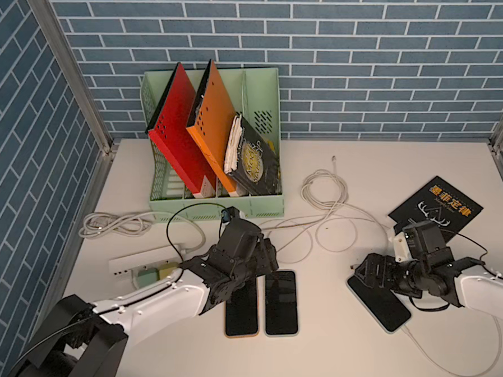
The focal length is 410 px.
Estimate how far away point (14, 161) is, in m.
0.850
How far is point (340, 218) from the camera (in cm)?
105.8
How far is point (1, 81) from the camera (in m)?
0.817
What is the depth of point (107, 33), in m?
0.997
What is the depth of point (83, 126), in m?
1.162
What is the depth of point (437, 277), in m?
0.692
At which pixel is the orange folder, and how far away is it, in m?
(212, 110), 0.897 m
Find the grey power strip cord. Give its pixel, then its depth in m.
(133, 221), 0.993 m
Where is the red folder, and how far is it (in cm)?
(169, 129), 86.6 cm
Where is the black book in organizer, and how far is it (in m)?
(252, 165), 0.995 m
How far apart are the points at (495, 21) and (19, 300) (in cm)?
123.5
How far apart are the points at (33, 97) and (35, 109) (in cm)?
2.6
